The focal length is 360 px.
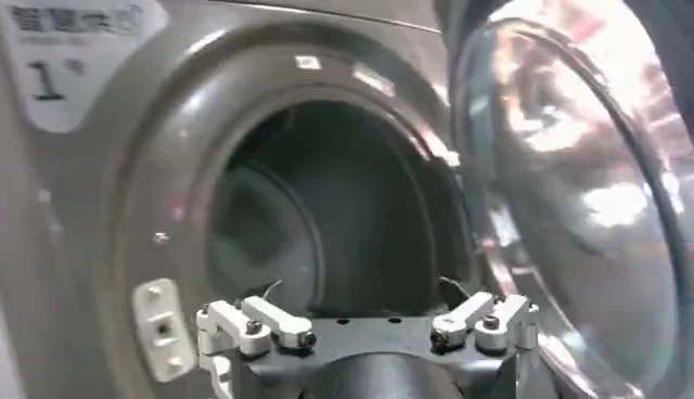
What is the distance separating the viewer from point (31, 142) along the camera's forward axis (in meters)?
0.28

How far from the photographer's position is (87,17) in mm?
304

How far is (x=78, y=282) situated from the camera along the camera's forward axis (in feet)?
0.93

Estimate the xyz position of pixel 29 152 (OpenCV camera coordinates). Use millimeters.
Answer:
(-247, -37, 278)

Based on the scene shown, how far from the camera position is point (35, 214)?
0.28 m

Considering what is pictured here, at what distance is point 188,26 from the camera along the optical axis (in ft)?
1.10

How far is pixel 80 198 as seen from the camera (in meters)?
0.29

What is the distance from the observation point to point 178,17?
1.095ft

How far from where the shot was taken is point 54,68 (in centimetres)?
28.5

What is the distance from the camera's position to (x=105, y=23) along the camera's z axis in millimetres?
311
